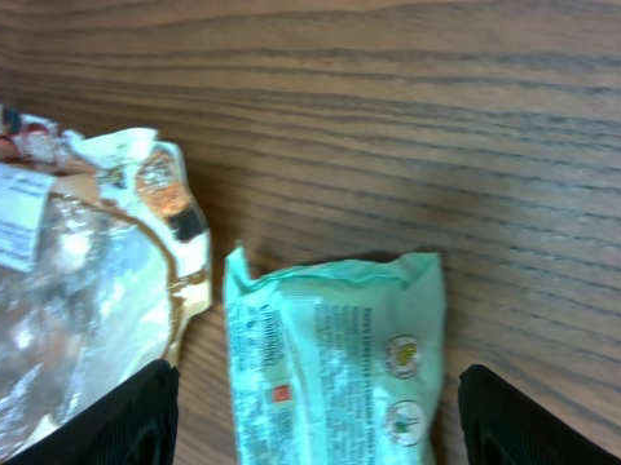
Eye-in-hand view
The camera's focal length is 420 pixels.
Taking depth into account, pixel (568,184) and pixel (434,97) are 5.4 cm apart.
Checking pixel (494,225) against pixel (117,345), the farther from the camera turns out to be pixel (117,345).
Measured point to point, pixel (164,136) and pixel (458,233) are 13.0 cm apart.
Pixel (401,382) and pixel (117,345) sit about 11.3 cm from each other.
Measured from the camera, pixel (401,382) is 12.1 cm away.
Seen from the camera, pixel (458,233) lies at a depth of 14.3 cm.
